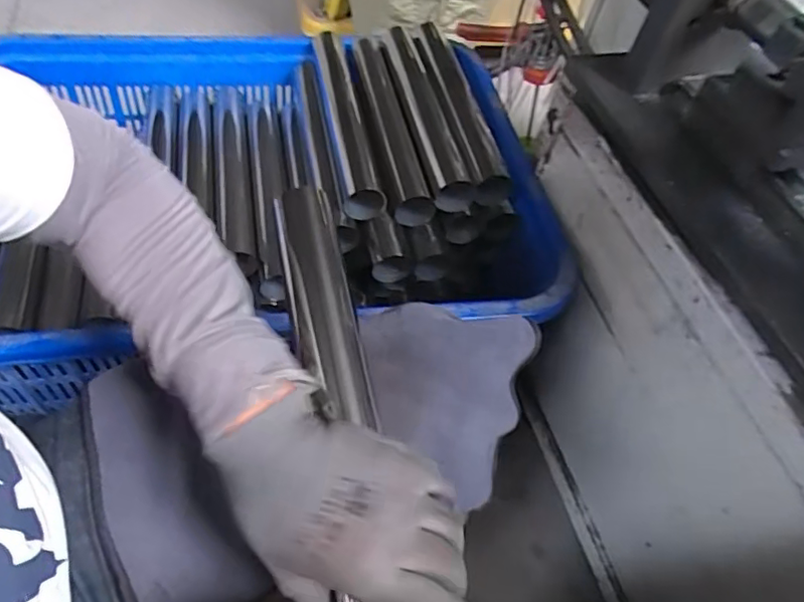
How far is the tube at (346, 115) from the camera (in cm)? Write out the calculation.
Edges: (327, 32), (365, 222)
Physical size ≈ 28.1 cm
Apparent size = √((365 - 327)² + (222 - 32)²) = 194 px
Focal length ≈ 580 px
Distance = focal length · physical size / apparent size = 580 · 28.1 / 194 = 84.0 cm
